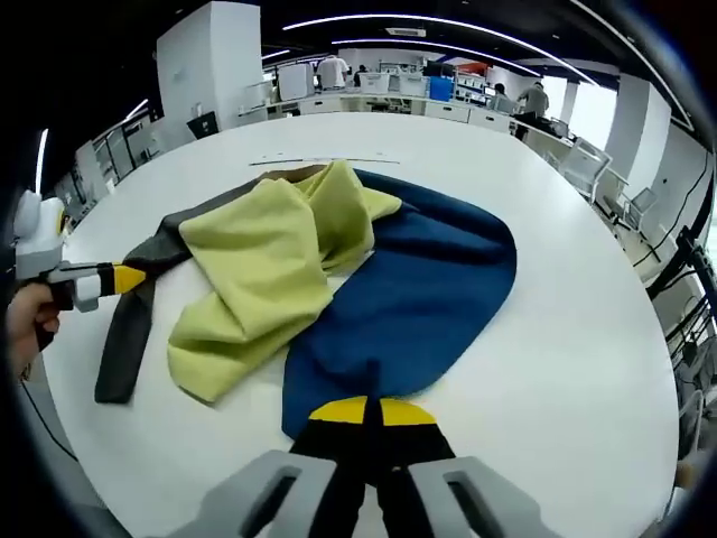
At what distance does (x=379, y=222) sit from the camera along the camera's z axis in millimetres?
204

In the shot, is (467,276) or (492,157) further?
(492,157)

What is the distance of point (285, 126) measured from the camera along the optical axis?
62.1 centimetres

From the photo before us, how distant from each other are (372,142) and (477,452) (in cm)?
51.9

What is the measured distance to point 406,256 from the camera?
7.50 inches

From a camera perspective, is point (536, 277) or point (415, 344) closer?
point (415, 344)

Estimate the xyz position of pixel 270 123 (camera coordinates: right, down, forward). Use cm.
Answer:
(-39.0, -64.3, 69.8)

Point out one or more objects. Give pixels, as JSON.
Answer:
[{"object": "grey strip", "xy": [123, 336]}]

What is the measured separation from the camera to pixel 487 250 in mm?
177

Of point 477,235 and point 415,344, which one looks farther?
point 477,235

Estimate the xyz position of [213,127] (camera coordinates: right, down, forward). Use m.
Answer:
(-1.645, -1.689, 1.628)

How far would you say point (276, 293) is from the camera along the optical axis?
134 mm

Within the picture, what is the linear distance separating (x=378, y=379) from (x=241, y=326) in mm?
81

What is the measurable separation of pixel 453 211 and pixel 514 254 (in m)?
0.07

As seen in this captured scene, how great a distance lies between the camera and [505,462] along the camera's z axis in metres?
0.09

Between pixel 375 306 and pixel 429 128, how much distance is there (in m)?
0.65

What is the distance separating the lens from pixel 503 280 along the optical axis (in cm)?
16.4

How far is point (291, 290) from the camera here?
0.457 feet
